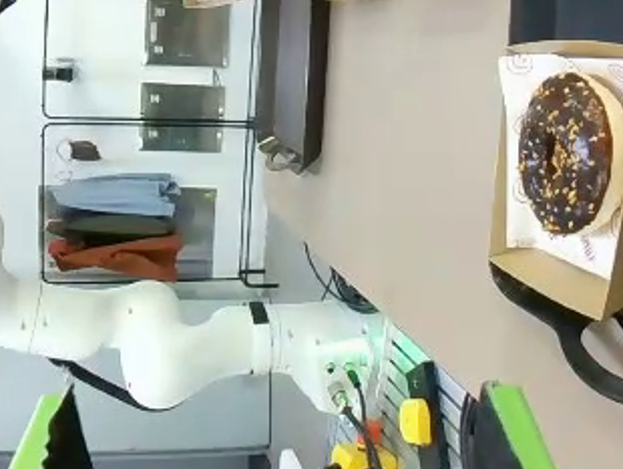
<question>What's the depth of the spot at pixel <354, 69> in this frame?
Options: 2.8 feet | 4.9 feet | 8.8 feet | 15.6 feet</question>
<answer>2.8 feet</answer>
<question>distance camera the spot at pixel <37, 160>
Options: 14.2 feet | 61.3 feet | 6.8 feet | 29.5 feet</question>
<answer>14.2 feet</answer>
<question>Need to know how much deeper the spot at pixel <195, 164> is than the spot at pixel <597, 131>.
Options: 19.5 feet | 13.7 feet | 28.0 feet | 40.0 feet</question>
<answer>13.7 feet</answer>
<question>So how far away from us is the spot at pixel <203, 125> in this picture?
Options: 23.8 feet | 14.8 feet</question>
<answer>14.8 feet</answer>
